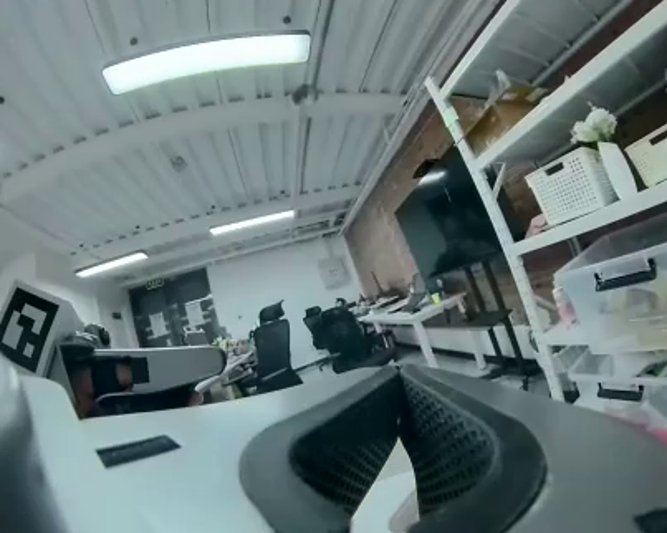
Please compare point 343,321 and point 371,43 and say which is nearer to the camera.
Point 371,43
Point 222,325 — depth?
5.02 m
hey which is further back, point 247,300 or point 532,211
Point 247,300
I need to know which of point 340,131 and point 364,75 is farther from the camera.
Point 340,131
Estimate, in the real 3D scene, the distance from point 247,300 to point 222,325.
0.70 m
